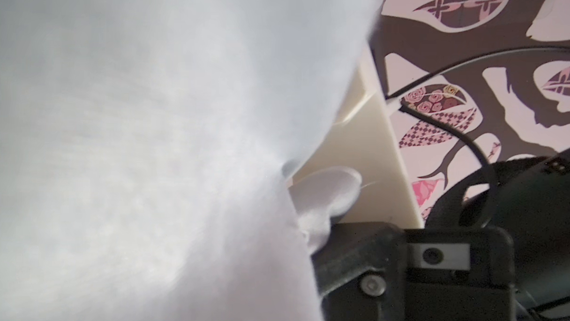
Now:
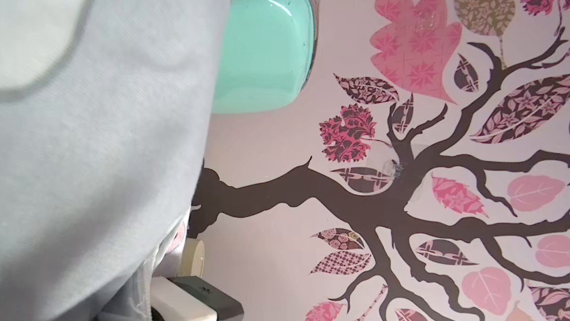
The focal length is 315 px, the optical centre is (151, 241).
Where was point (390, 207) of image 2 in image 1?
[505, 37]
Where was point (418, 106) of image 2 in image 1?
out of view
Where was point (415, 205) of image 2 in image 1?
[544, 23]
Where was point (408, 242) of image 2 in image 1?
[531, 79]
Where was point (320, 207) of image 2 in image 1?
[403, 64]
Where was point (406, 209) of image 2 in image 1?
[530, 33]
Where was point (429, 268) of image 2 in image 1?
[563, 107]
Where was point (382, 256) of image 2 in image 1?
[492, 107]
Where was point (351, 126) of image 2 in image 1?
out of view
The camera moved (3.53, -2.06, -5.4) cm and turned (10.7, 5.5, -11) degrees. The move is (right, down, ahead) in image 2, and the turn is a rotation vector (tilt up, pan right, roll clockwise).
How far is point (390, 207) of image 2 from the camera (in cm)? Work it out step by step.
Same point in image 1: (505, 37)
Lens distortion: small, but non-square pixels can throw off triangulation
Depth ~ 50.0 cm
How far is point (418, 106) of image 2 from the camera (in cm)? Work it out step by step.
Same point in image 1: out of view, so can't triangulate
Depth ~ 47.9 cm
